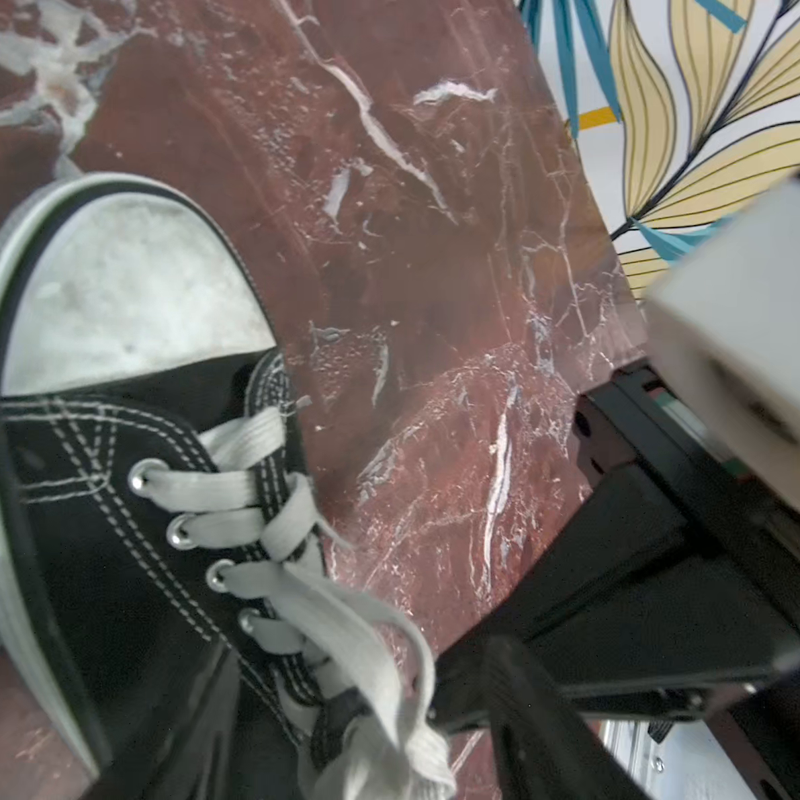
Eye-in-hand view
How much higher or lower than the tool line is the shoe at x=140, y=524, as seen by the wrist camera? Answer in m.
0.010 metres up

Give me the side offset to the scuffed white toe cap at x=140, y=300, measured from the fingertips. Answer in m.
0.055 metres to the left

Using the camera on my hand, how far up or down is the scuffed white toe cap at x=140, y=300 from where I point? Answer in m.
0.058 metres up

What is the depth gap between the gripper fingertips and the shoe at x=140, y=524, along the approach direction only? Answer in m.
0.027 metres

